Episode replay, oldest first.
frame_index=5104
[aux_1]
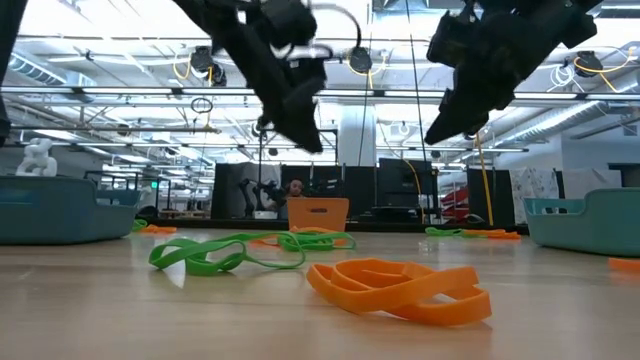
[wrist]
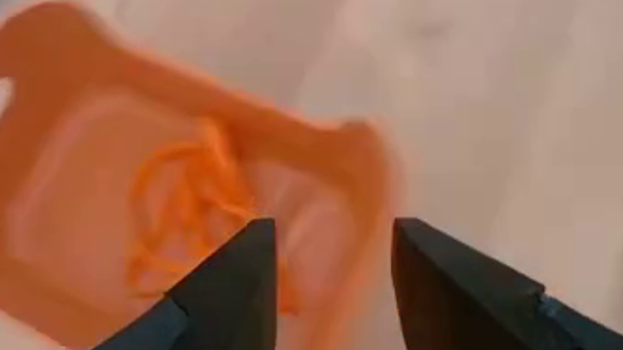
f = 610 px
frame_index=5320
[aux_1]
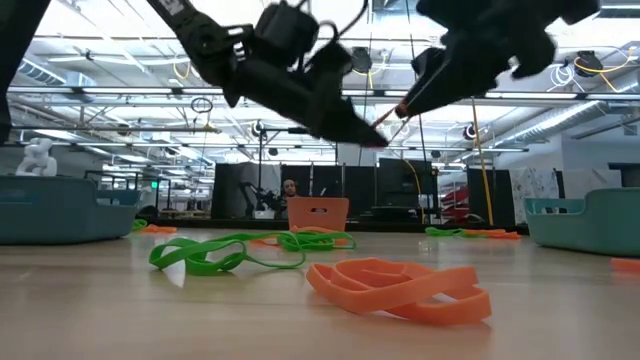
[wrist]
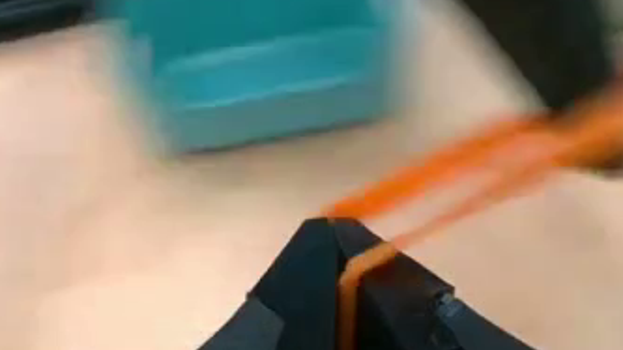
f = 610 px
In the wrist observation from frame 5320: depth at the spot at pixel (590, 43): 9.2 centimetres
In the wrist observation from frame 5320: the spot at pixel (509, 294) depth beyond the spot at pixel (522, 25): 14.1 centimetres
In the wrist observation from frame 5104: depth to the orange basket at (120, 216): 24.0 centimetres
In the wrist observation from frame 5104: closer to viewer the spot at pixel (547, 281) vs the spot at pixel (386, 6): The spot at pixel (547, 281)
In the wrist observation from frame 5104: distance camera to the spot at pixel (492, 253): 23.3 centimetres
